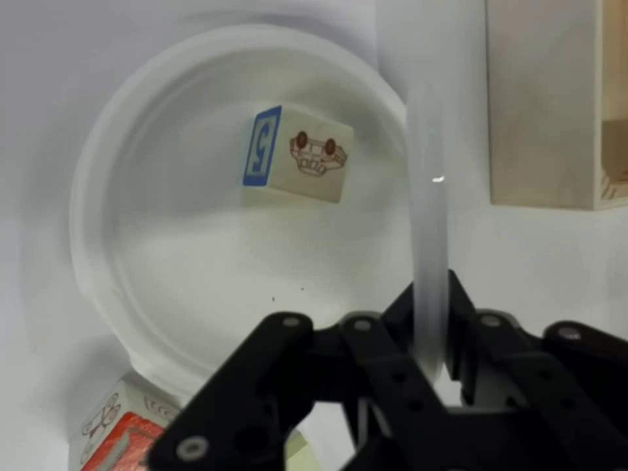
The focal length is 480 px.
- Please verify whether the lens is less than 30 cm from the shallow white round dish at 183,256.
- Yes
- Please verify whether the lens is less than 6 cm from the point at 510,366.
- No
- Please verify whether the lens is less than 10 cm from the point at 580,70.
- No
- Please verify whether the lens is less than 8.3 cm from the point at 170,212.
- No
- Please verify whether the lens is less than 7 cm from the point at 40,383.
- No
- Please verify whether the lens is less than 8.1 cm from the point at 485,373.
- No
